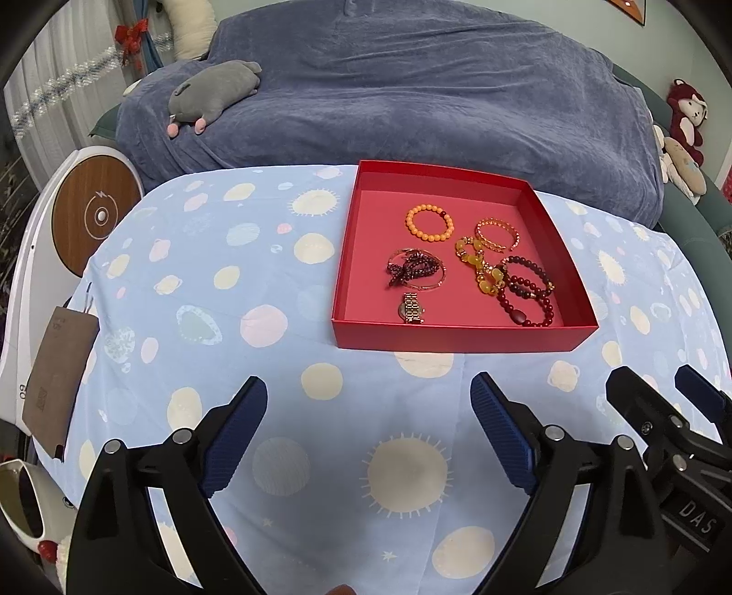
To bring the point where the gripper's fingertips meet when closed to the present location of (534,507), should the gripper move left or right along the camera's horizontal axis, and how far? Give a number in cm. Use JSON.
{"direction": "right", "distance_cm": 3.6}

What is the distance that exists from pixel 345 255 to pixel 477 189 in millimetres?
231

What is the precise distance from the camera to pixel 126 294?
275mm

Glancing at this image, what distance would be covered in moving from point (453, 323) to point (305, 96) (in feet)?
3.358

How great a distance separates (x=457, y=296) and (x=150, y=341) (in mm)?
333

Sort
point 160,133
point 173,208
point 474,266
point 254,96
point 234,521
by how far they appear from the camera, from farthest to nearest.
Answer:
point 254,96 > point 160,133 > point 173,208 > point 474,266 > point 234,521

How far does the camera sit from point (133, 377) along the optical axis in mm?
213

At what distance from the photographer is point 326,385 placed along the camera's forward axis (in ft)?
0.731

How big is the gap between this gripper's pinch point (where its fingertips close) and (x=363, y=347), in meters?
0.107

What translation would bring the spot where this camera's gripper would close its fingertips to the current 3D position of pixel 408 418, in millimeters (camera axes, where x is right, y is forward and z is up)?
(33, 76, -60)

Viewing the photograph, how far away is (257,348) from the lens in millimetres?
241

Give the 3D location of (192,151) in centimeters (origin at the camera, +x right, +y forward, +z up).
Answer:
(-60.7, 75.1, 51.0)

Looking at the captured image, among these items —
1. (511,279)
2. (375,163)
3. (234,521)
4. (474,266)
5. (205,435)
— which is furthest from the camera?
(375,163)

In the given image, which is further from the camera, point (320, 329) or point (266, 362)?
point (320, 329)

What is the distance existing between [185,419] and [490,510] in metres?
0.265

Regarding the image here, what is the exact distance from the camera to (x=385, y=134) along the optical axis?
0.719m

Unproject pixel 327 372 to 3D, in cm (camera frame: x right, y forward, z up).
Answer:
(-3.2, 22.9, -6.3)

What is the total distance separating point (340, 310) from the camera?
23.6cm

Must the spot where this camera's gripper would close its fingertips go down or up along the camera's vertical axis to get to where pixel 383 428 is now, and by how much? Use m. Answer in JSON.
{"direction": "down", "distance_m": 0.066}

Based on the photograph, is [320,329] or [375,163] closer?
[320,329]

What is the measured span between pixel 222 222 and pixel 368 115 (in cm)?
60.8

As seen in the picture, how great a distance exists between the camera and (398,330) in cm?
20.6

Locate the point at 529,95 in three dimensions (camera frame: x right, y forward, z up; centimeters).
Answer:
(66.0, 77.5, 81.8)

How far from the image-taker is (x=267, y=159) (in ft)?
2.547

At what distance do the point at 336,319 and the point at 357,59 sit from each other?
3.808 ft

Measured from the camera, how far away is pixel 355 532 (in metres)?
0.152

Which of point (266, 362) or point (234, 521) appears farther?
point (266, 362)
